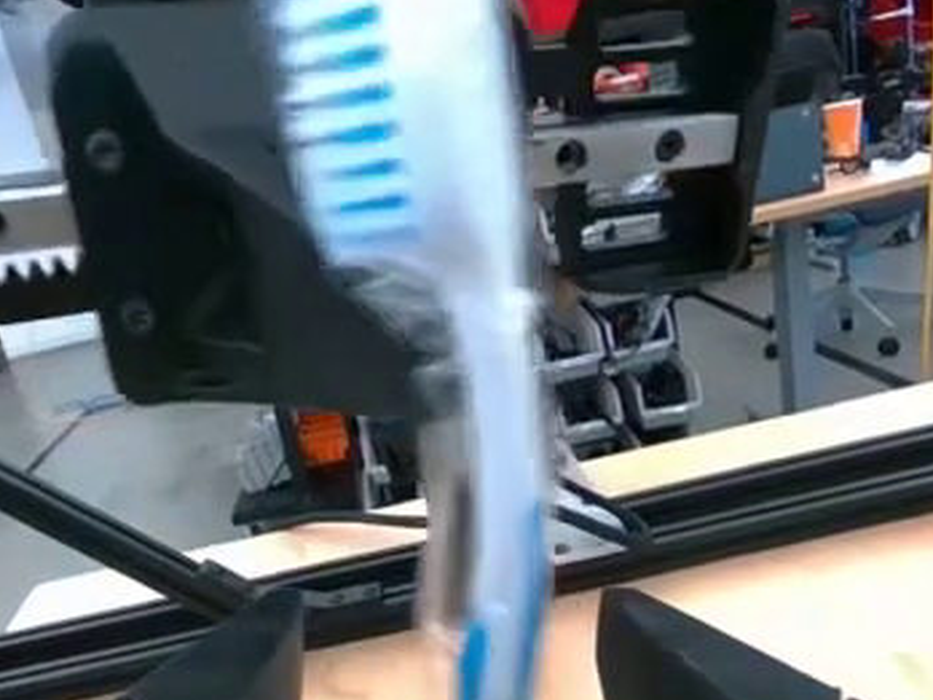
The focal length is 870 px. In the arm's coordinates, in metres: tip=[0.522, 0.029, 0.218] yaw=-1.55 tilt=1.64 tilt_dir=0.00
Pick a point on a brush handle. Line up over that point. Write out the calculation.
Brush handle: at (483, 561)
Spot straight below the gripper: (450, 618)
Error right in the picture ~ 0.006 m
Error up in the picture ~ -0.022 m (as if seen from straight overhead; perspective puts the point's pixel above the landing spot)
Picture right, in the arm's axes = (cos(yaw), sin(yaw)) = (cos(-1.55), sin(-1.55)) = (0.021, -1.000)
Picture up, in the arm's axes = (-sin(yaw), cos(yaw)) = (1.000, 0.021)
Move = error right * picture right + error up * picture up = 0.006 * (0.021, -1.000) + (-0.022) * (1.000, 0.021) = (-0.022, -0.006) m
Target = tip + move = (0.522, 0.029) + (-0.022, -0.006) = (0.500, 0.023) m
Distance to move = sqrt((-0.022)**2 + (-0.006)**2) = 0.023 m
Lined up to begin with (within 0.02 m)? 0.023 >= 0.02, so no
